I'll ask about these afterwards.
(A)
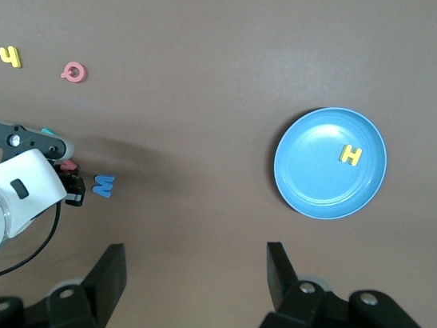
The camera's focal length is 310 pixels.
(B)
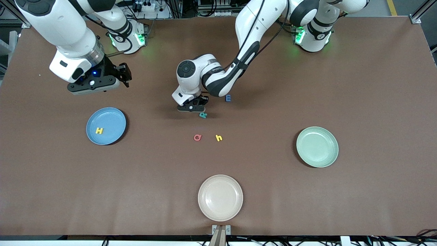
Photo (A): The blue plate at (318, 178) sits 21.7 inches from the camera.
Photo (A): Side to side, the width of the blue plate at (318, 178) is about 7.7 inches.
